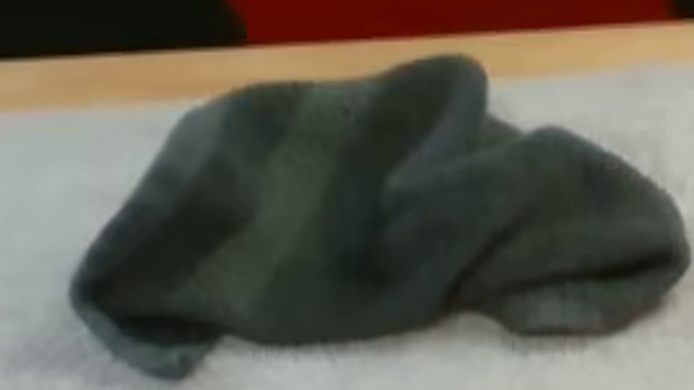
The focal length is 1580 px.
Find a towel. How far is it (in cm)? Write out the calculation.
Location: (302, 209)
Opposite edges: (96, 241), (649, 180)
Size in the image = sqrt((649 - 96)**2 + (241 - 180)**2) = 556 px
True size ~ 22.3 cm
Distance from the camera = focal length * true size / size in the image = 1580 * 22.3 / 556 = 63.4 cm
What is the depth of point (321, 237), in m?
0.647
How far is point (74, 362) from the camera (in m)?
0.644
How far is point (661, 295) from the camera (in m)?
0.619
